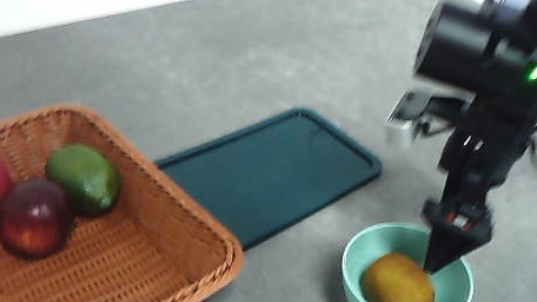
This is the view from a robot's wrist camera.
**How far into the scene is the flat dark green tray at pixel 271,171, counting from the camera?
[A] 98 centimetres [B] 41 centimetres [C] 153 centimetres [D] 63 centimetres**
[D] 63 centimetres

**How far into the scene is the green fruit at pixel 85,176, counting from the camera?
[A] 50 centimetres [B] 100 centimetres [C] 411 centimetres [D] 203 centimetres**
[A] 50 centimetres

**How far into the scene is the dark red fruit at pixel 31,217, counting from the camera?
[A] 14 centimetres [B] 45 centimetres [C] 25 centimetres**
[B] 45 centimetres

**How wide is the green fruit at pixel 85,176, for grasping purposes?
[A] 2 centimetres [B] 5 centimetres [C] 10 centimetres [D] 1 centimetre**
[B] 5 centimetres

**The green fruit at pixel 85,176, length end to end?
[A] 4 centimetres [B] 7 centimetres [C] 2 centimetres [D] 1 centimetre**
[B] 7 centimetres

**Find the distance between the flat dark green tray at pixel 271,171 and the dark red fruit at pixel 31,217.
[A] 9 centimetres [B] 15 centimetres [C] 26 centimetres [D] 45 centimetres**
[C] 26 centimetres

